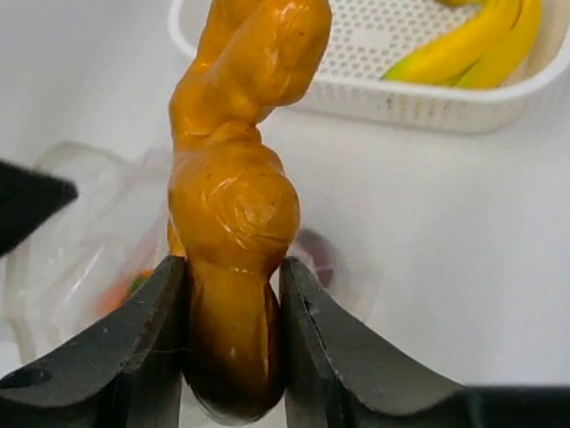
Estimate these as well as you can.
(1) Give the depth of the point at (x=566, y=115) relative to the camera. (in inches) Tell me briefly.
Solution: 19.9 inches from the camera.
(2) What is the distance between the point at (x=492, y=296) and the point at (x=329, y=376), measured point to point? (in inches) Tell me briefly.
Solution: Best guess: 16.0 inches.
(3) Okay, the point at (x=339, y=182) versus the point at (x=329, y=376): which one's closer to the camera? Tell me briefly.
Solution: Should be the point at (x=329, y=376).
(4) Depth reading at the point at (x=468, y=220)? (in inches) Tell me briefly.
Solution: Approximately 18.9 inches.
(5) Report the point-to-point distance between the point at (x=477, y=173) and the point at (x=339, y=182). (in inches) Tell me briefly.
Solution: About 4.6 inches apart.
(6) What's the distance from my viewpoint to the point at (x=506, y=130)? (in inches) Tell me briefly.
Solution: The camera is 20.1 inches from the point at (x=506, y=130).
